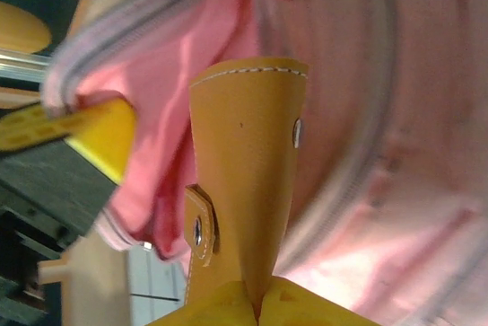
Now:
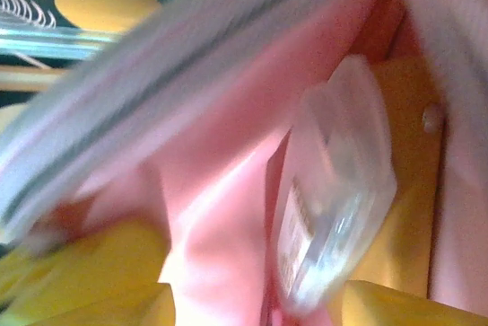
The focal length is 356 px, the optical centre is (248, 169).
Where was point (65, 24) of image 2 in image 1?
out of view
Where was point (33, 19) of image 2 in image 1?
out of view
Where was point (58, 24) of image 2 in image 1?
out of view
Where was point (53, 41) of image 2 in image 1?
out of view
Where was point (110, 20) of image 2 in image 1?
out of view
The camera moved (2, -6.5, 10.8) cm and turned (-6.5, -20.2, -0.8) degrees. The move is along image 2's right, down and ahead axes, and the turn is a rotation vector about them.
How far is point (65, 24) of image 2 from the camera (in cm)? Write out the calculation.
Match in image 1: out of view, so can't triangulate
Depth by eye: about 63.8 cm
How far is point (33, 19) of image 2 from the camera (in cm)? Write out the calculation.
Match in image 1: out of view, so can't triangulate
Depth by eye: about 61.7 cm
